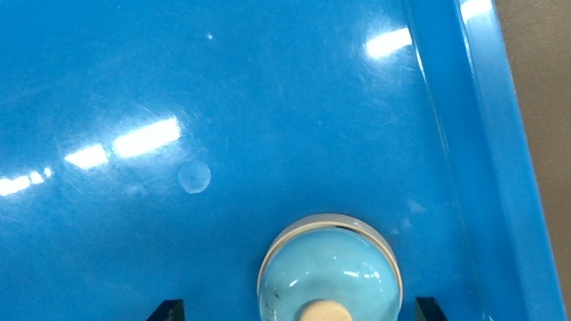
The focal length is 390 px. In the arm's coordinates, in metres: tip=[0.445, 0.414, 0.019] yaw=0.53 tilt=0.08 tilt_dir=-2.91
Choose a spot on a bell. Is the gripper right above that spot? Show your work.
Bell: at (330, 305)
Where the gripper would land: (299, 305)
Offset right in the picture ≈ 0.014 m
Offset up in the picture ≈ 0.007 m
Picture right, in the arm's axes = (cos(yaw), sin(yaw)) = (cos(0.53), sin(0.53)) = (0.863, 0.506)
Picture up, in the arm's axes = (-sin(yaw), cos(yaw)) = (-0.506, 0.863)
Move = offset right × picture right + offset up × picture up = 0.014 × (0.863, 0.506) + 0.007 × (-0.506, 0.863) = (0.009, 0.013) m
New position = tip + move = (0.445, 0.414) + (0.009, 0.013) = (0.454, 0.427) m
Length of the move = √(0.009² + 0.013²) = 0.016 m
Lined up (within 0.02 m)? 0.016 < 0.02, so yes
